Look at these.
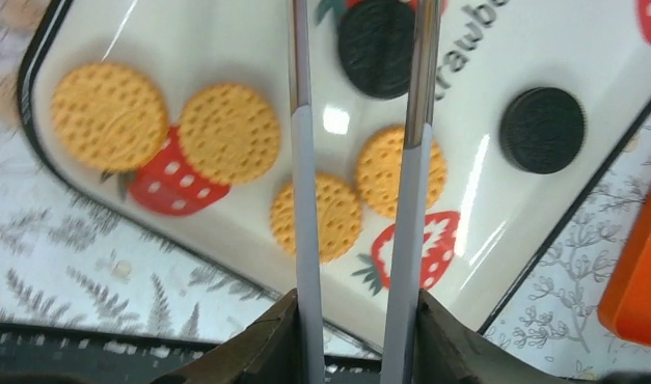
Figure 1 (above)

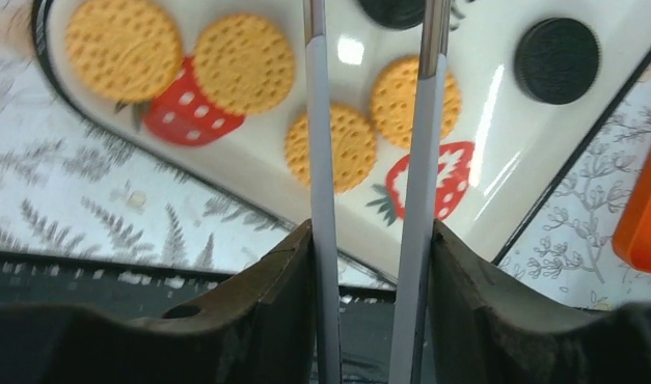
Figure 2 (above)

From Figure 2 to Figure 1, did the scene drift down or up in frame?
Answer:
Down
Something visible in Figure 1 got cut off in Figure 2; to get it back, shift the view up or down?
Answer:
Up
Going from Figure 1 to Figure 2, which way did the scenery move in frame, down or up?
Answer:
Up
